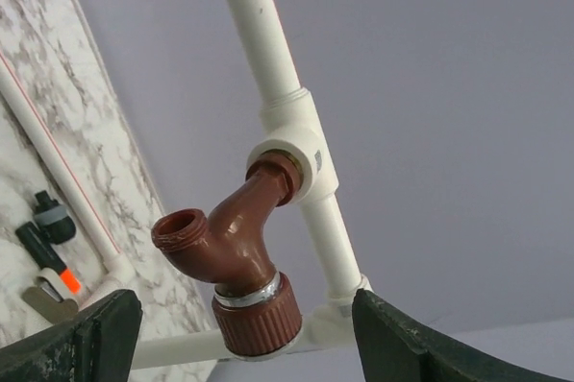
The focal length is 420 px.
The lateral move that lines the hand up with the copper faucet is 0.4 inches left.
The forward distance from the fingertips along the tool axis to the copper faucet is 0.5 inches.
